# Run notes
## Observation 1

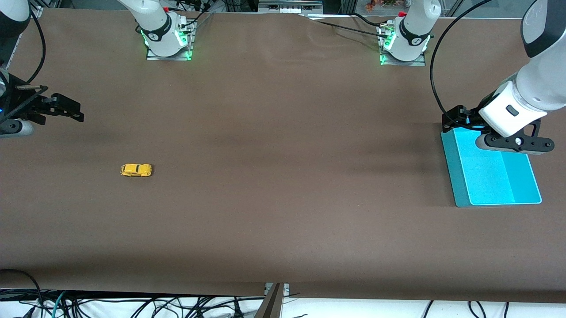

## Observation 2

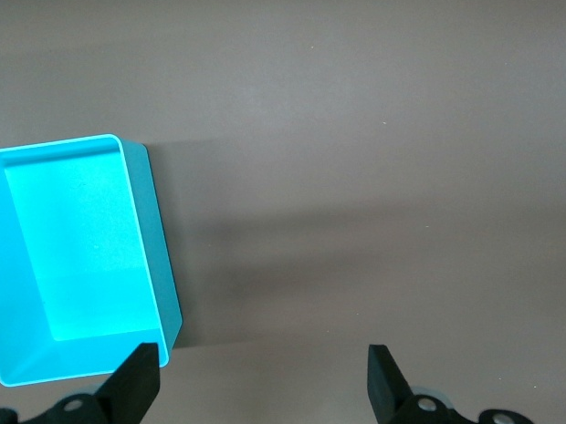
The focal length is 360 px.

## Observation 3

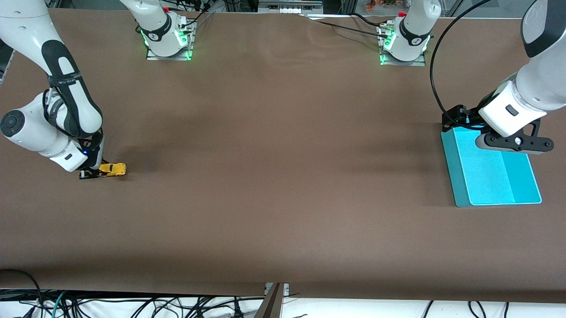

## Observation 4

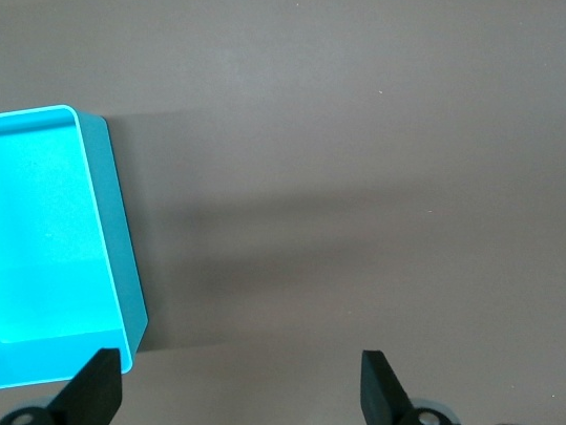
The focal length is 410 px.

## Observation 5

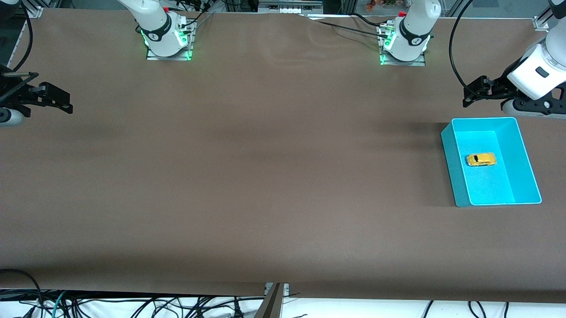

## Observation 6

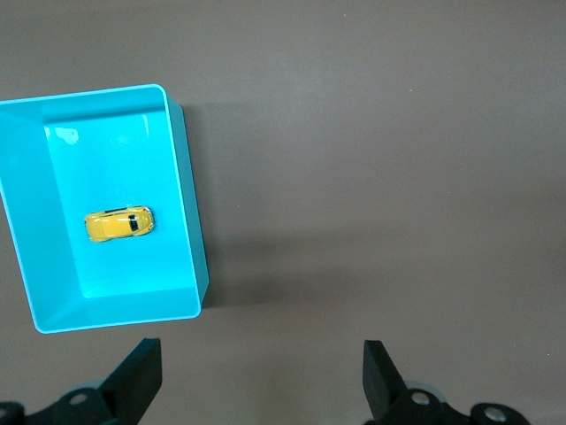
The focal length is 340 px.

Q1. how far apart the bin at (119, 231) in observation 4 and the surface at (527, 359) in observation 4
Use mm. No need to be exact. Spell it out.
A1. six hundred nineteen millimetres

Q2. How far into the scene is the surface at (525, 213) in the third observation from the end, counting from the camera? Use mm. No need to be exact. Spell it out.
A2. five hundred seventy-three millimetres

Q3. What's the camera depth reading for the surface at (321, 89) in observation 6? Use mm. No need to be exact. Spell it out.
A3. five hundred thirty-two millimetres

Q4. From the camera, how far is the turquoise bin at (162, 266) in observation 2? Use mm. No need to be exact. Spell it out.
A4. five hundred twenty-five millimetres

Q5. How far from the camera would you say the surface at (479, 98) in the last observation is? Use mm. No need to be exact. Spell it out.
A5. five hundred thirty-six millimetres

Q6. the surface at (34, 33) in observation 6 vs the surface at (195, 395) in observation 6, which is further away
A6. the surface at (195, 395) in observation 6

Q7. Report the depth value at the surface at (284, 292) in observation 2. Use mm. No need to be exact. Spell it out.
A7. five hundred seventy-seven millimetres

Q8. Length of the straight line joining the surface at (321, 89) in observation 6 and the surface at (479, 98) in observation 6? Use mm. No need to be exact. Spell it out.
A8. two hundred fifty-one millimetres

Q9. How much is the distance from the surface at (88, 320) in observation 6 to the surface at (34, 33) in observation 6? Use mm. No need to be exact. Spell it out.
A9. four hundred thirty-nine millimetres

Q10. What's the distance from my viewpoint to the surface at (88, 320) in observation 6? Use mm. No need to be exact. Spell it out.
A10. five hundred eight millimetres

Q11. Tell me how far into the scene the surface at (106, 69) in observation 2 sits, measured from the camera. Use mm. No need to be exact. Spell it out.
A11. five hundred fifteen millimetres

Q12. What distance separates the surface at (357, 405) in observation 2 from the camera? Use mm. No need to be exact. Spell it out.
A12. six hundred fifteen millimetres

